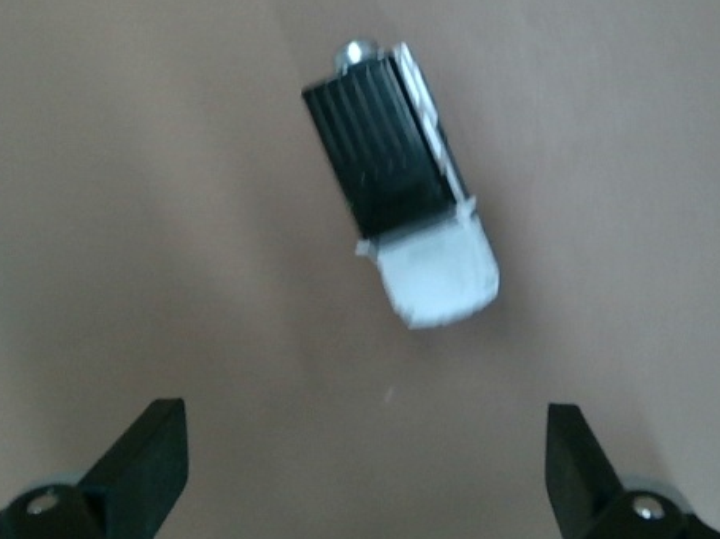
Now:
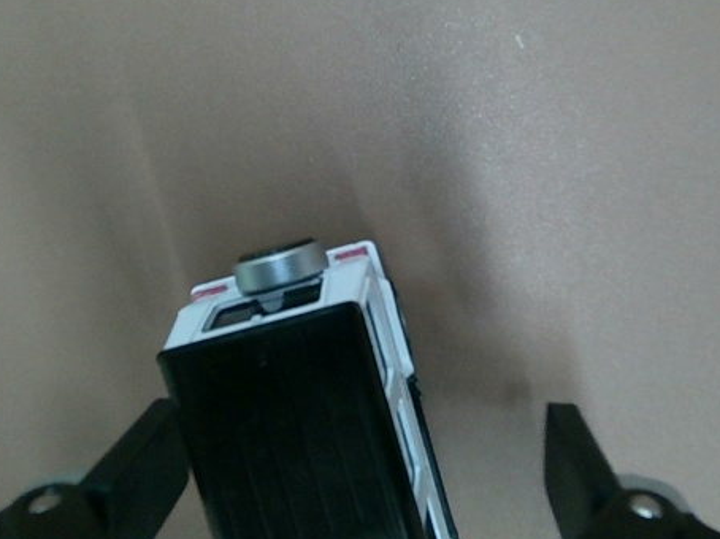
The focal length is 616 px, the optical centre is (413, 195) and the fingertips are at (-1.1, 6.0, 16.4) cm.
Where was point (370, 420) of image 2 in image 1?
[407, 109]
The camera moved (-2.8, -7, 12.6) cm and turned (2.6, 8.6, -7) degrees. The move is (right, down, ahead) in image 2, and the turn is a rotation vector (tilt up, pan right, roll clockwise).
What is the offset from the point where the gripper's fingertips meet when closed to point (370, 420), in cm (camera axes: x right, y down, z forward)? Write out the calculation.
Match in image 1: (407, 109)
Lens distortion: small
With the camera's turn undone = (407, 109) rotated by (-2.6, -8.6, 7) degrees = (323, 131)
Disparity in y = 131 - 420 = -289 px
Pixels from centre = 131 - 195 = -64 px
Depth = (focal length * move down - pixels from centre * move ahead) / disparity = (616 * (-7) - (-64) * 12.6) / (-289) = (-4312 - (-806.4)) / (-289) = -3505.6 / (-289) = 12.1 cm
Right of the camera = (x - centre x) * depth / focal length = (370 - 413) * 12.1 / 616 = -0.8 cm
Down from the camera = (y - centre y) * depth / focal length = (420 - 195) * 12.1 / 616 = 4.4 cm
From the fingertips = (right, down, depth) - fingertips = (-0.8, 4.4, 12.1) - (-1.1, 6.0, 16.4) = (0.3, -1.6, -4.3) cm
Between the fingers? no
